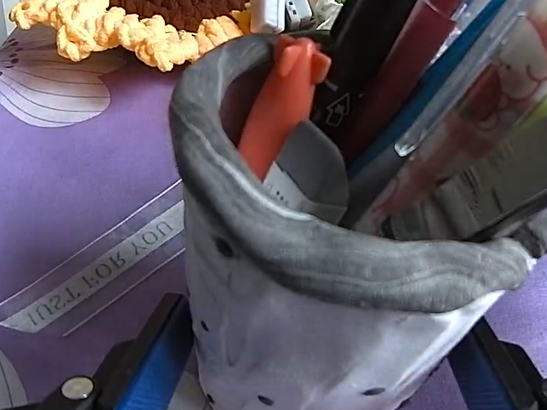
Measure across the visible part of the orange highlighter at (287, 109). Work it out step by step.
Real size ≈ 1.0 cm
Endpoints: (256, 99), (308, 117)
Size in pixels = sqrt((308 - 256)^2 + (117 - 99)^2) = 55 px
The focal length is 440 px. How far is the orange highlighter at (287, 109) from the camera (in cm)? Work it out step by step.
Depth = focal length * real size / size in pixels = 440 * 1.0 / 55 = 8.0 cm
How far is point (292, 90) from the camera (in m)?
0.079
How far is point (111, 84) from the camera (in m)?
0.233
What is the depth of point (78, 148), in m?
0.191
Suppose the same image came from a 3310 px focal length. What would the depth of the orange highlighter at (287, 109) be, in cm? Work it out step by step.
Depth = focal length * real size / size in pixels = 3310 * 1.0 / 55 = 60.2 cm
